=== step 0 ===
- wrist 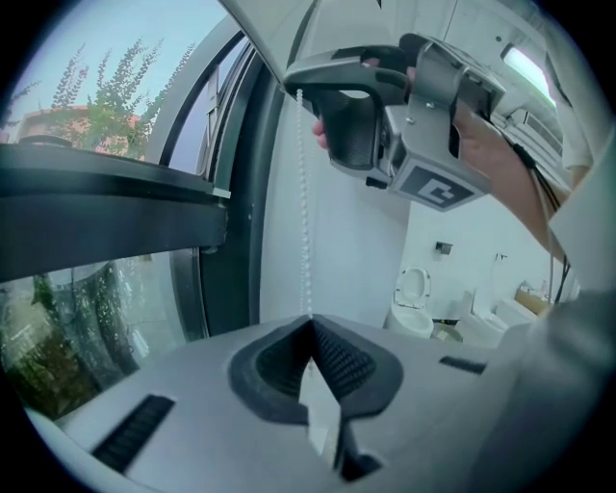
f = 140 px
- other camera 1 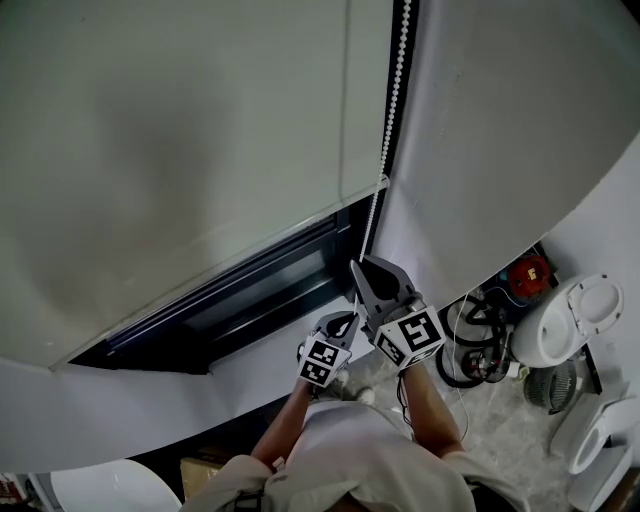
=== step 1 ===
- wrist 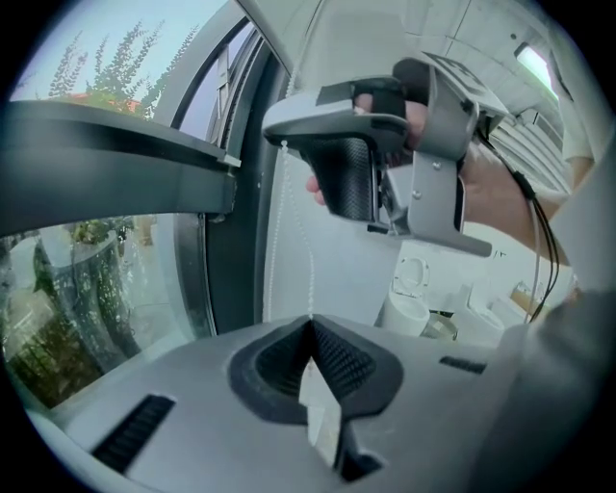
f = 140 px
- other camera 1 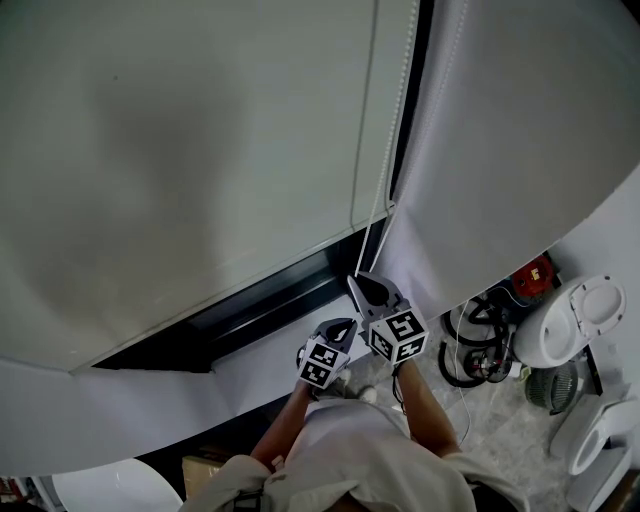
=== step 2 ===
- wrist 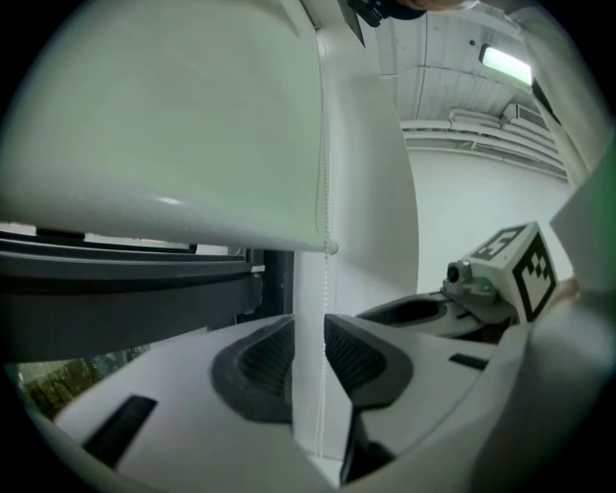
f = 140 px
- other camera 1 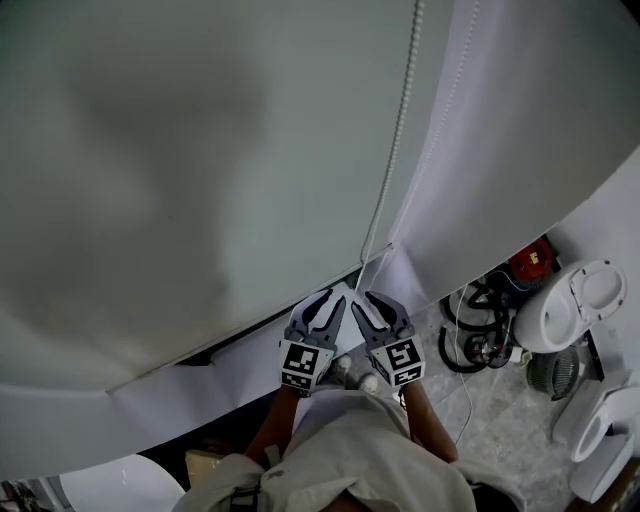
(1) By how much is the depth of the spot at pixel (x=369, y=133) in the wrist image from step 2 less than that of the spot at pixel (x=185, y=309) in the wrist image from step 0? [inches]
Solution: 2.0 in
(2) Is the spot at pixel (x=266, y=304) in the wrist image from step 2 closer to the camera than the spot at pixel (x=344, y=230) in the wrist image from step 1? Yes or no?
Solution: no
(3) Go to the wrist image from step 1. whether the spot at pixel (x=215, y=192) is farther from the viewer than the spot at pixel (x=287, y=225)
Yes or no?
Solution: no
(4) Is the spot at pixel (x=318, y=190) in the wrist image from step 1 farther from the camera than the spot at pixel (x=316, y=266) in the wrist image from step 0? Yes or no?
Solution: no
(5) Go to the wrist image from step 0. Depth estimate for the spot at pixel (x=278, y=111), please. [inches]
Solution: 8.1 in
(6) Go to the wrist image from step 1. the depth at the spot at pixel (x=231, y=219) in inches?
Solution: 9.4 in
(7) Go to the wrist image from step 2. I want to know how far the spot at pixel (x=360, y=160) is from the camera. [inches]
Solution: 10.1 in
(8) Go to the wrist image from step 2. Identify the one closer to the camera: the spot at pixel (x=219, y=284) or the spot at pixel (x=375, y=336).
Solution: the spot at pixel (x=375, y=336)
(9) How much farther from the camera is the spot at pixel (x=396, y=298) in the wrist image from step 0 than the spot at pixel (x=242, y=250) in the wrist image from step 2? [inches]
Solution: 42.3 in
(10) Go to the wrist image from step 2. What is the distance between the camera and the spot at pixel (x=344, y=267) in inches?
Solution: 10.2 in
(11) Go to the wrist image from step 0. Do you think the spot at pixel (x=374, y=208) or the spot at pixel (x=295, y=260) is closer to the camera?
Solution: the spot at pixel (x=374, y=208)
